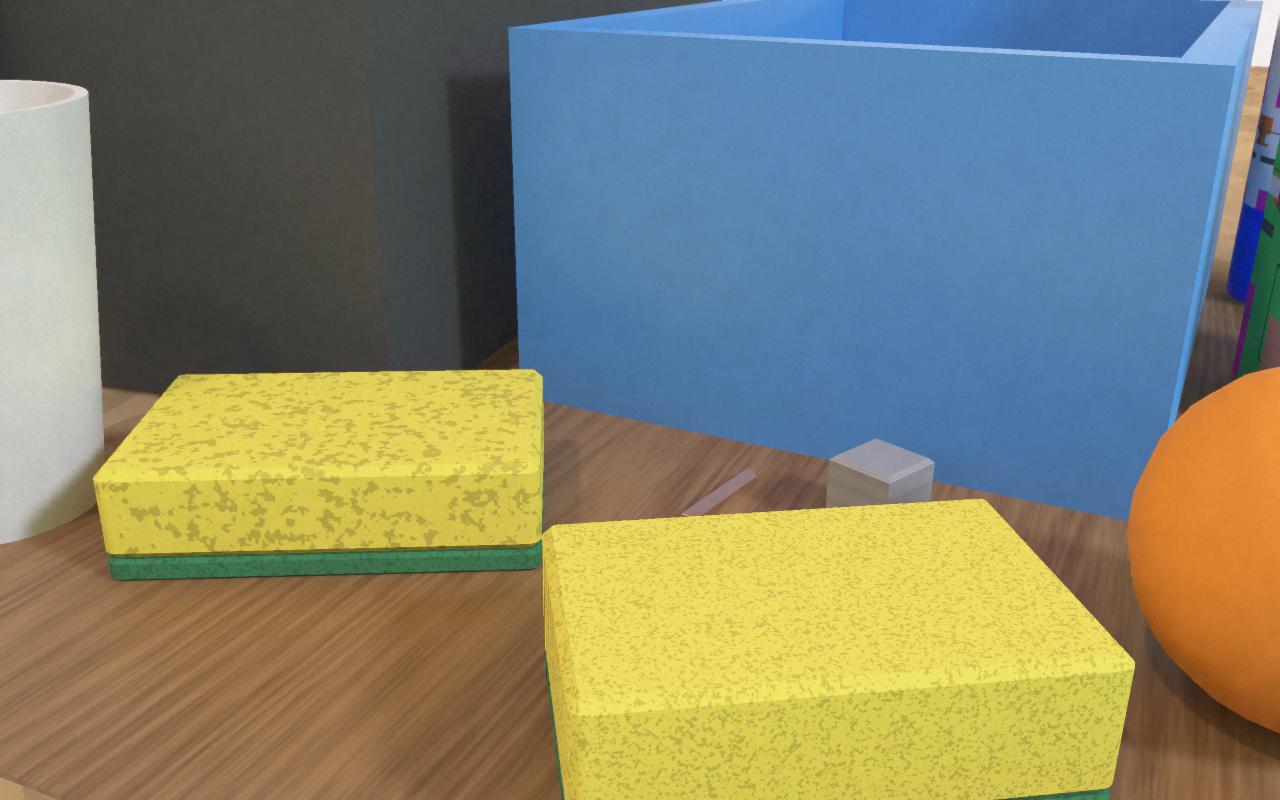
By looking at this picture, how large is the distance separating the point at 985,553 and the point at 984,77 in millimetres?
132

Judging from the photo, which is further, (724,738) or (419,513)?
(419,513)

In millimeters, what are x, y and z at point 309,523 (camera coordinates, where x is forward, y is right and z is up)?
(286, -79, -30)

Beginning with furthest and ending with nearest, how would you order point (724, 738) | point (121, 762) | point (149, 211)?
point (149, 211) → point (121, 762) → point (724, 738)

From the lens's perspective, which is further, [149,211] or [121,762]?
[149,211]

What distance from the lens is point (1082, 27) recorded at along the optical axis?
21.63 inches

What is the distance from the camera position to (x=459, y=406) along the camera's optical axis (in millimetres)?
319

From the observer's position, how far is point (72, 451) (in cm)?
31.3

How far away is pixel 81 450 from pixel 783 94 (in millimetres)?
212

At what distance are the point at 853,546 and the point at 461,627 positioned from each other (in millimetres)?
93

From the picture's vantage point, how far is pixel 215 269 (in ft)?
1.24

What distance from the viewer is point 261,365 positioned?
1.266 ft

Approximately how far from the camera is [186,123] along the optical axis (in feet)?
1.19

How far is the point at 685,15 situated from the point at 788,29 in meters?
0.11

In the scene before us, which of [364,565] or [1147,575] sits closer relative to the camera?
[1147,575]

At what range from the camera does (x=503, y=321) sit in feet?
1.48

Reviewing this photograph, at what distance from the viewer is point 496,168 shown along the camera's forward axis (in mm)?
427

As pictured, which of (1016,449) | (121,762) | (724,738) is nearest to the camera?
(724,738)

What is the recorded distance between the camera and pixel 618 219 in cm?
36.5

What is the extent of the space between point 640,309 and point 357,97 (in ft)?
0.34

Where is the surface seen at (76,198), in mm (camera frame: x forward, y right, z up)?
(296, -140, 50)

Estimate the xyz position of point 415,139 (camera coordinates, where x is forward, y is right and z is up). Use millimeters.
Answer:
(369, -70, 81)

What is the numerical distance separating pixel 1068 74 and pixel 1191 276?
0.06 metres
